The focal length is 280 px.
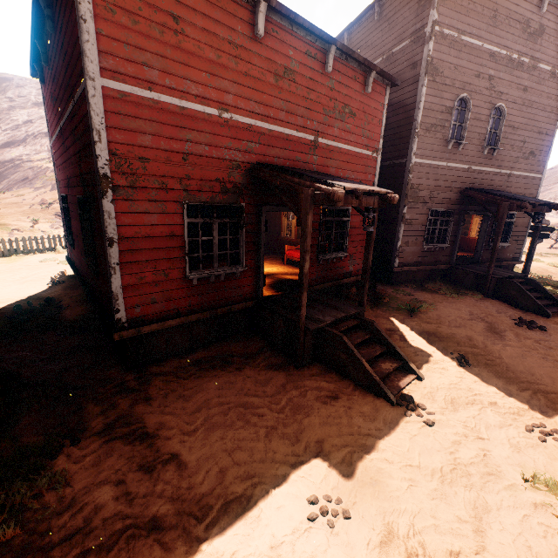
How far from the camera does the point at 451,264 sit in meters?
12.2

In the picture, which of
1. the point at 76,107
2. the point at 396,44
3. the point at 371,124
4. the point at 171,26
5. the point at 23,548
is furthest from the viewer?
the point at 396,44

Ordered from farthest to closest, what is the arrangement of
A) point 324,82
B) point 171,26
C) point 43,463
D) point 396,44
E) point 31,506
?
point 396,44, point 324,82, point 171,26, point 43,463, point 31,506

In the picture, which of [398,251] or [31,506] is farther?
[398,251]

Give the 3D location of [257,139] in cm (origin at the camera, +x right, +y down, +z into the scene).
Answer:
(-47, -303, 607)

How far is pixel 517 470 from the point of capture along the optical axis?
375 cm

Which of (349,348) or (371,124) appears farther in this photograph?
(371,124)

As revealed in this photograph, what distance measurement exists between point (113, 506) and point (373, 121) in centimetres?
1030

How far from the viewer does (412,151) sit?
10000 millimetres

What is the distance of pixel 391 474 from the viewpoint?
361 cm

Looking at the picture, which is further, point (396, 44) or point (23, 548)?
point (396, 44)

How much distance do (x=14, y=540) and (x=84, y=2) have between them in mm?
6471

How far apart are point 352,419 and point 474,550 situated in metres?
1.91

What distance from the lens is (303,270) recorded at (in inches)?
208

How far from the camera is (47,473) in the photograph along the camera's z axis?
3.37m

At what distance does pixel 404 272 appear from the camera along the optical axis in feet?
38.0

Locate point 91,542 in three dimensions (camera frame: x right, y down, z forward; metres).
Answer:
(-1.86, 2.63, 2.78)

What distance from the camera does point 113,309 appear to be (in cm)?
498

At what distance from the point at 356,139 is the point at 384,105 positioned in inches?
67.2

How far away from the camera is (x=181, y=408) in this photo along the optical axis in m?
4.62

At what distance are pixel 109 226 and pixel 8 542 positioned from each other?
394cm

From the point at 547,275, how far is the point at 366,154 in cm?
1342

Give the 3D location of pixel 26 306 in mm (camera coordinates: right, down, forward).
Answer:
(-7612, 828, 8414)
